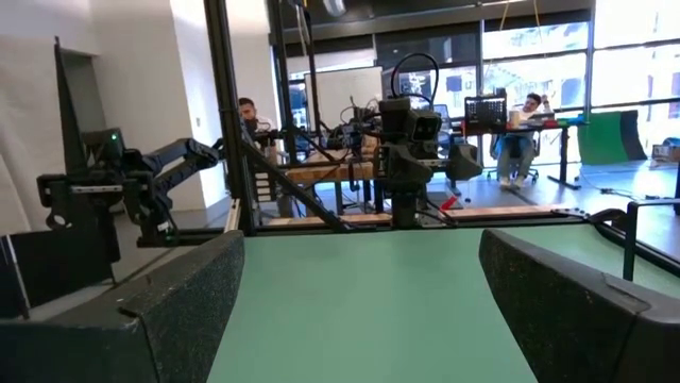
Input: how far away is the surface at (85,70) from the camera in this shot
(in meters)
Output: I'd say 3.493 m.
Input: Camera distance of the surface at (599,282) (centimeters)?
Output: Around 7.0 cm.
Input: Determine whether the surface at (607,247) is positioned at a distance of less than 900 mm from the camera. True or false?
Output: true
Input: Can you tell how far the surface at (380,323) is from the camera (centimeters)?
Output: It's roughly 39.1 cm from the lens.
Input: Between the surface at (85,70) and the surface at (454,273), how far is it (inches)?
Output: They're about 168.7 in apart.
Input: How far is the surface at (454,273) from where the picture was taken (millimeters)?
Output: The surface at (454,273) sits about 476 mm away.
